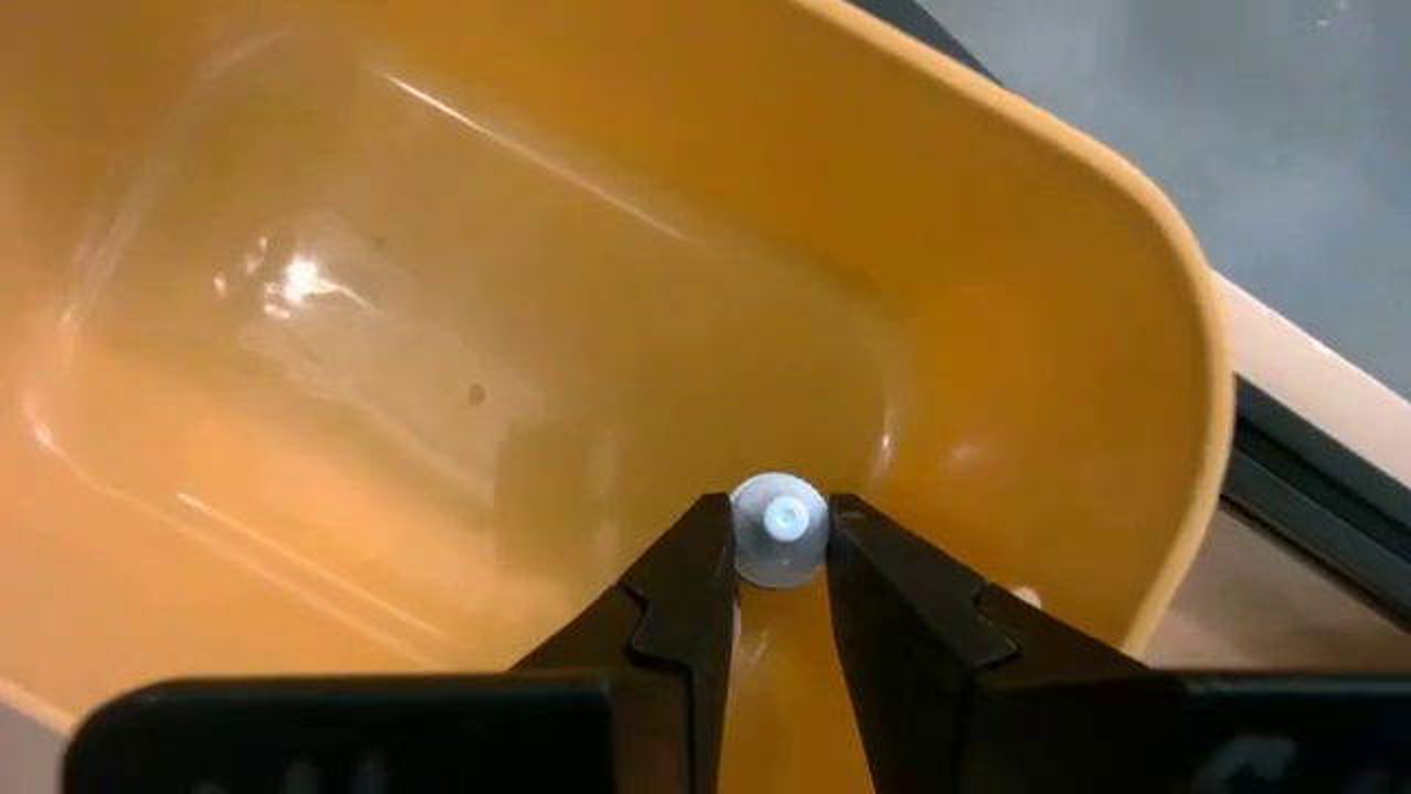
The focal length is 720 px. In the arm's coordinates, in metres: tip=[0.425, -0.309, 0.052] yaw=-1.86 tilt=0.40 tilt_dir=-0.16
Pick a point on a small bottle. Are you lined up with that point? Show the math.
Small bottle: pixel (777, 526)
Where the gripper would land: (786, 520)
Offset right in the picture ≈ -0.001 m
Offset up in the picture ≈ 0.001 m
Picture right, in the arm's axes = (cos(yaw), sin(yaw)) = (cos(-1.86), sin(-1.86)) = (-0.285, -0.958)
Picture up, in the arm's axes = (-sin(yaw), cos(yaw)) = (0.958, -0.285)
Move = offset right * picture right + offset up * picture up = -0.001 * (-0.285, -0.958) + 0.001 * (0.958, -0.285) = (0.001, 0.001) m
New position = tip + move = (0.425, -0.309) + (0.001, 0.001) = (0.426, -0.308) m
Distance to move = sqrt(0.001^2 + 0.001^2) = 0.001 m
Lined up (within 0.02 m)? 0.001 < 0.02, so yes
